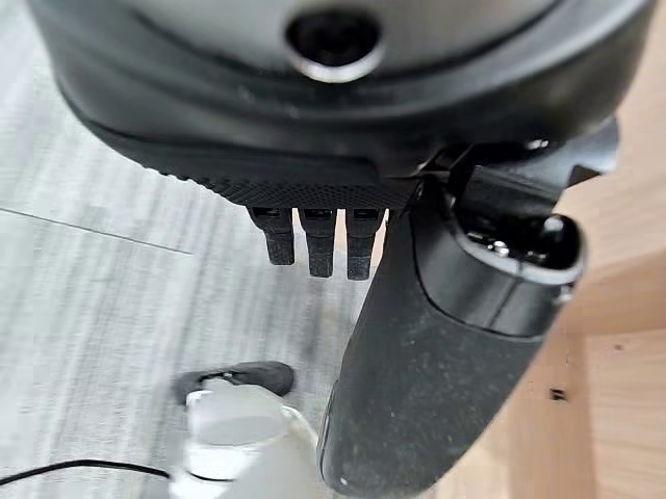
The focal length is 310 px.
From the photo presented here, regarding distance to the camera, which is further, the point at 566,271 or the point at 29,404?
the point at 29,404

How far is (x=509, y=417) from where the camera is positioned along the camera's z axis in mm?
553

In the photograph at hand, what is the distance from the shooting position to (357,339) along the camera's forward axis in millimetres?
72

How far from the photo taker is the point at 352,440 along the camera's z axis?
77 millimetres

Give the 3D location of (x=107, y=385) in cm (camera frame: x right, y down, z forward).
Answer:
(-36.1, 18.5, 47.1)

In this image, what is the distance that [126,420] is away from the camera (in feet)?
1.538

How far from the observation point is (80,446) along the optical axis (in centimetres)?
44.5

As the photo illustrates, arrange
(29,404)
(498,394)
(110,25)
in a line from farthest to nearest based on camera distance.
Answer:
(29,404)
(498,394)
(110,25)

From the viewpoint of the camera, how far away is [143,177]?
0.545m

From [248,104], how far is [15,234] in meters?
0.649

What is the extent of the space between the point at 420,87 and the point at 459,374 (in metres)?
0.051

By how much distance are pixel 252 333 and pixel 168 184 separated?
0.987ft

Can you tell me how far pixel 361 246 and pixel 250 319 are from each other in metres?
0.443

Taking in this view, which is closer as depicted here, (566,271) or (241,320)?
(566,271)

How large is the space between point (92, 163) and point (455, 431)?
0.671 m

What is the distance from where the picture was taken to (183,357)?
0.508 metres

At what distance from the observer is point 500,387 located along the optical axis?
6.1cm

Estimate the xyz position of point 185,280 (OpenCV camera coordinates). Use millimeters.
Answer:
(-275, 31, 532)

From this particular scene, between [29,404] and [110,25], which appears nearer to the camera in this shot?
[110,25]

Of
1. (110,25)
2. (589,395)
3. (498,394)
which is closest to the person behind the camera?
(110,25)

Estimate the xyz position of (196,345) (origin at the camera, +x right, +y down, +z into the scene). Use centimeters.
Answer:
(-25.0, 13.7, 51.7)

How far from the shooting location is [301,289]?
58.8 centimetres

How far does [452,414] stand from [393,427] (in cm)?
1.4
